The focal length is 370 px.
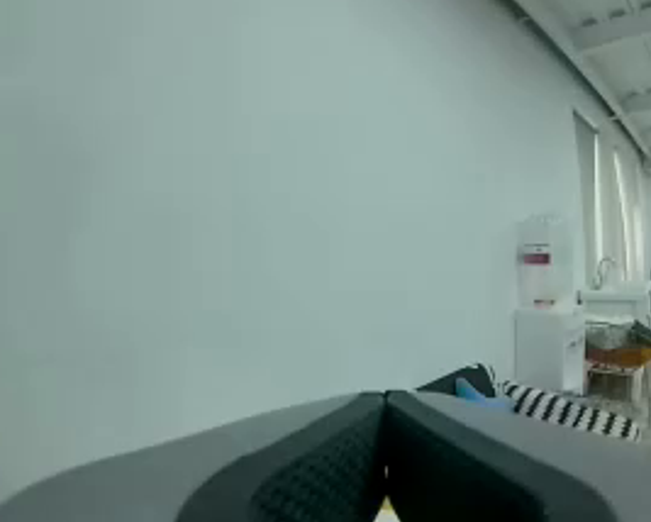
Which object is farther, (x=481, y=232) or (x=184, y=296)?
(x=481, y=232)

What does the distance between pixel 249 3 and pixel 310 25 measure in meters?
0.21

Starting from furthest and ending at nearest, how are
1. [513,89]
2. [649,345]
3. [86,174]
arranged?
1. [513,89]
2. [649,345]
3. [86,174]

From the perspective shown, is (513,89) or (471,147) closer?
(471,147)

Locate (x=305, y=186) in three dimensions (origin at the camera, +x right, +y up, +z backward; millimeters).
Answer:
(-58, 211, -1038)

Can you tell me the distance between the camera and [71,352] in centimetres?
70.9

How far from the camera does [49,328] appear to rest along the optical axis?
684mm

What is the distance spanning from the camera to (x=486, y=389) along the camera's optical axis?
1.44 m

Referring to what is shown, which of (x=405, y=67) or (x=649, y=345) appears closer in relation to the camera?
(x=405, y=67)

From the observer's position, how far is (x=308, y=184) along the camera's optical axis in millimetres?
1044

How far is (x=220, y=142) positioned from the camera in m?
0.89

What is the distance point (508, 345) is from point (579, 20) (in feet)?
8.24

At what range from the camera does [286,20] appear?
0.98 meters

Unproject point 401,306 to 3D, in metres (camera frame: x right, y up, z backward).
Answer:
(0.259, -0.160, -1.261)

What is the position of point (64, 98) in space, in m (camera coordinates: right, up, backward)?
(-0.568, 0.326, -0.676)

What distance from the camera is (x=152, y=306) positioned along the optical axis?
80.8 cm

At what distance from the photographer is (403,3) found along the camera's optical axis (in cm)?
128.5

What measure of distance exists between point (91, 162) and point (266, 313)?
0.55 meters

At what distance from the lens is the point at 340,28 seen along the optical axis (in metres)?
1.10

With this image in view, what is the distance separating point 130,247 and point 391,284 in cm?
79.6

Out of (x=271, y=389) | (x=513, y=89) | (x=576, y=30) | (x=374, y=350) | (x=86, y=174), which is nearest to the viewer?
(x=86, y=174)

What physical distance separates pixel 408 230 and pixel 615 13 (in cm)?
259.8

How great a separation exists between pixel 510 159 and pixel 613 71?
8.276 feet
